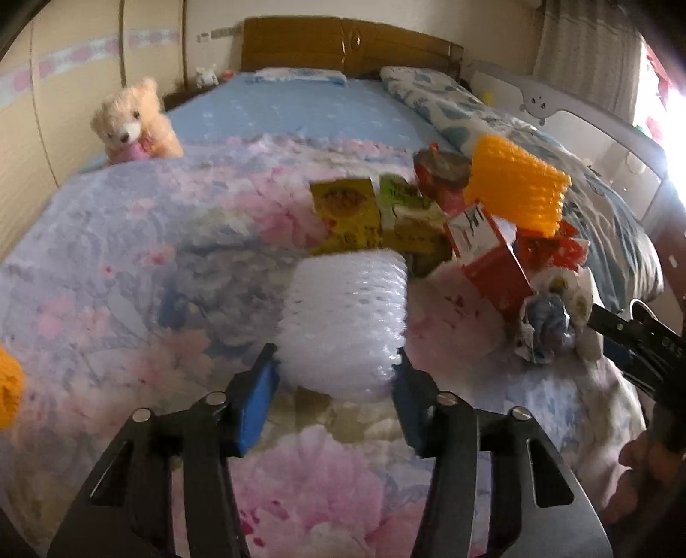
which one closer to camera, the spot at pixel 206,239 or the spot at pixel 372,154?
The spot at pixel 206,239
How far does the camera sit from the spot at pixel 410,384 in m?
~0.084m
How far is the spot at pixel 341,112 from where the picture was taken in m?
~0.813m
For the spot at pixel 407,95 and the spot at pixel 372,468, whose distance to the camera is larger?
The spot at pixel 407,95
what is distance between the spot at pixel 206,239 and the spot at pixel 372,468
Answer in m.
~0.203m
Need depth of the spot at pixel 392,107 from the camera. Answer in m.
~1.005m
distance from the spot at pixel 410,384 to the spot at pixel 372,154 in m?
~0.547m
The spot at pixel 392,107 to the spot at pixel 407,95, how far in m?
~0.211m
